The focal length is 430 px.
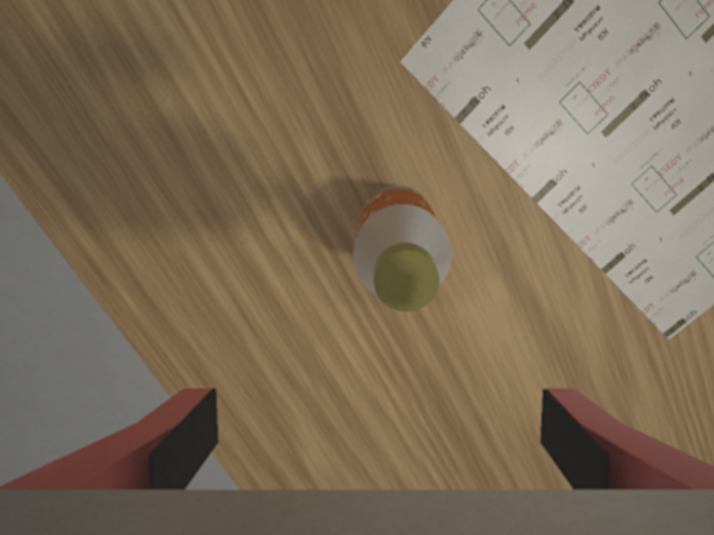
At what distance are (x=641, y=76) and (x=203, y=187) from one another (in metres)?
0.30

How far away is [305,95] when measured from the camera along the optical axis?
11.17 inches

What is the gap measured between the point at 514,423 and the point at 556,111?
0.25m

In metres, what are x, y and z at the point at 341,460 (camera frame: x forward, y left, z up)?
(0.382, 0.014, -0.172)

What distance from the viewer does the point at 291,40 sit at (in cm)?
27.3

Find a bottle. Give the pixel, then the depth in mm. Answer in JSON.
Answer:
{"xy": [401, 250], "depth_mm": 189}

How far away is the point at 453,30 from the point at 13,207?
1.29m

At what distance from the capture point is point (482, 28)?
0.26 meters

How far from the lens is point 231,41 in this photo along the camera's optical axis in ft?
0.91

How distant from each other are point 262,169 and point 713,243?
333mm

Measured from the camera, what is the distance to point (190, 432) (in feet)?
0.34

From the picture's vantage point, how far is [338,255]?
1.047ft

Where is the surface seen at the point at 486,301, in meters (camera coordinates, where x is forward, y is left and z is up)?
(0.325, -0.101, -0.026)

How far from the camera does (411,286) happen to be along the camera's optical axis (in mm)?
194

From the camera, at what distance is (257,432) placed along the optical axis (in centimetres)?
37.6
